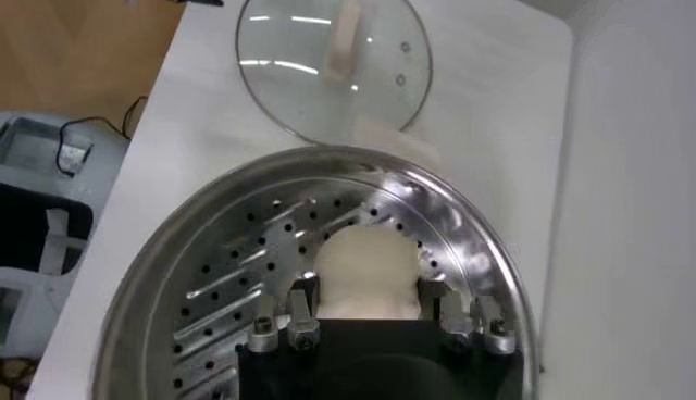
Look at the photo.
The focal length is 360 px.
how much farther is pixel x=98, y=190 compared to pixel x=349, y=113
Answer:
roughly 14.1 inches
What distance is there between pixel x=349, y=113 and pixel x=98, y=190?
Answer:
roughly 28.0 inches
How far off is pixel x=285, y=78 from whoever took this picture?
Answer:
roughly 18.9 inches
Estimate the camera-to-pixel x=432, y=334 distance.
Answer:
roughly 6.1 inches
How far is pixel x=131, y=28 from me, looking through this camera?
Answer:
roughly 45.0 inches
